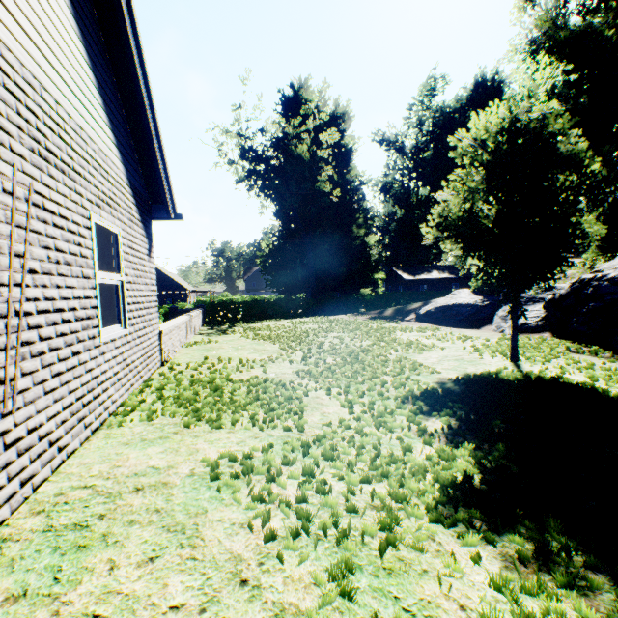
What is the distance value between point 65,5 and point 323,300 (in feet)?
79.4

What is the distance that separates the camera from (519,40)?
18.6 meters

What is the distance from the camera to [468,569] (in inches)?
65.1

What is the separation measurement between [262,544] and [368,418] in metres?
2.21

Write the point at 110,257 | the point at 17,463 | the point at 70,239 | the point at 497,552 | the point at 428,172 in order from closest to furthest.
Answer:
1. the point at 497,552
2. the point at 17,463
3. the point at 70,239
4. the point at 110,257
5. the point at 428,172

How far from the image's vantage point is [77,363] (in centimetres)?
323

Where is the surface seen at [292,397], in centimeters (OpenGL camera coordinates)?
(-25, -129, -451)

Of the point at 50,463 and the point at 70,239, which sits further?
the point at 70,239

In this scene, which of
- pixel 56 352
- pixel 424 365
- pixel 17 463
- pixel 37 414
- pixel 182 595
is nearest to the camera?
pixel 182 595

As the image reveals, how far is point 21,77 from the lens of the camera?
8.50 ft

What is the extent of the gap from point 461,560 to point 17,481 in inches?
120

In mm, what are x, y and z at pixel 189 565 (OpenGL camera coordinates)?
(-629, -1353, -1631)

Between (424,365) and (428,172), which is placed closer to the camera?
(424,365)

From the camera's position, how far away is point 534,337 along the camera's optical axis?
27.9ft

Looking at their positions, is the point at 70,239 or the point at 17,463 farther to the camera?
the point at 70,239

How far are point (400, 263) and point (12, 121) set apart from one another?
66.6 m

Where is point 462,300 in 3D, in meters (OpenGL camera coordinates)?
(6.03, 0.32, -12.16)

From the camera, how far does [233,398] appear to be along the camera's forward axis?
14.2 feet

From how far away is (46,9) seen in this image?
303 centimetres

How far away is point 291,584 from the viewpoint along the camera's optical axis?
147cm

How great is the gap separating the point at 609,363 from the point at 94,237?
8705 millimetres

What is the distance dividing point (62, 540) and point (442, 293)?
104 ft

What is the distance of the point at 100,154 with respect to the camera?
4145mm
